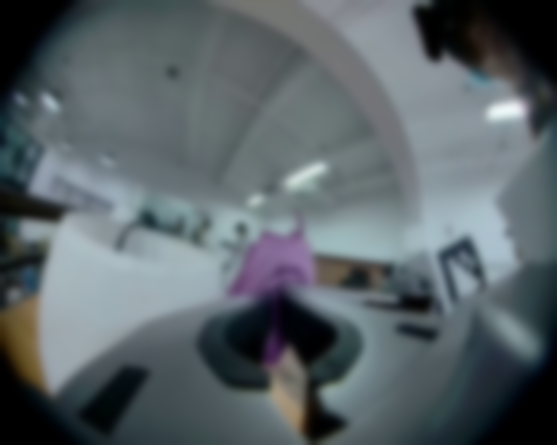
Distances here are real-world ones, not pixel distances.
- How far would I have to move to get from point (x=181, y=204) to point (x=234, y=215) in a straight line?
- roughly 2.55 meters
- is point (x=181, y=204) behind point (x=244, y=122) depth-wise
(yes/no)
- yes
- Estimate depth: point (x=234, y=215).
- roughly 5.71 meters
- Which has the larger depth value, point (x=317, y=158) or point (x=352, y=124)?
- point (x=317, y=158)
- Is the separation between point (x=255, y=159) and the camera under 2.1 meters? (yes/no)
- no
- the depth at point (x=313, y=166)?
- roughly 2.40 meters
